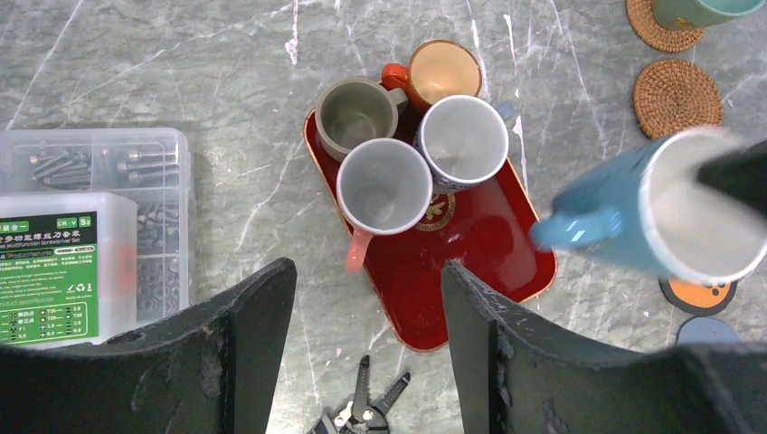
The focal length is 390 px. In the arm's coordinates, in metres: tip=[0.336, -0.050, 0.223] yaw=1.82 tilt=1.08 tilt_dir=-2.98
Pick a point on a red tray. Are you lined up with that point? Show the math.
Red tray: pixel (472, 228)
Where the gripper would land, going straight down: (340, 280)
Offset right in the image: about 0.123 m
Offset up in the image: about 0.051 m
Image right, in the arm's axes = (cos(yaw), sin(yaw)) = (cos(1.82), sin(1.82)) = (-0.247, 0.969)
Image up, in the arm's axes = (-sin(yaw), cos(yaw)) = (-0.969, -0.247)
Move = offset right * image right + offset up * image up = 0.123 * (-0.247, 0.969) + 0.051 * (-0.969, -0.247) = (-0.080, 0.107) m
Goal = tip + move = (0.336, -0.050) + (-0.080, 0.107) = (0.256, 0.057) m
Length of the move = sqrt((-0.080)^2 + 0.107^2) = 0.134 m
Lined up (within 0.02 m)? 0.134 >= 0.02, so no
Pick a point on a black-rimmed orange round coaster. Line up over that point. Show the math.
Black-rimmed orange round coaster: pixel (701, 298)
Where the gripper would land, going straight down: (340, 280)
Offset right in the image: about 0.370 m
Offset up in the image: about -0.016 m
Image right, in the arm's axes = (cos(yaw), sin(yaw)) = (cos(1.82), sin(1.82)) = (-0.247, 0.969)
Image up, in the arm's axes = (-sin(yaw), cos(yaw)) = (-0.969, -0.247)
Move = offset right * image right + offset up * image up = 0.370 * (-0.247, 0.969) + (-0.016) * (-0.969, -0.247) = (-0.076, 0.362) m
Goal = tip + move = (0.336, -0.050) + (-0.076, 0.362) = (0.260, 0.312) m
Length of the move = sqrt((-0.076)^2 + 0.362^2) = 0.370 m
Lined up before the move (within 0.02 m)? 0.370 >= 0.02, so no
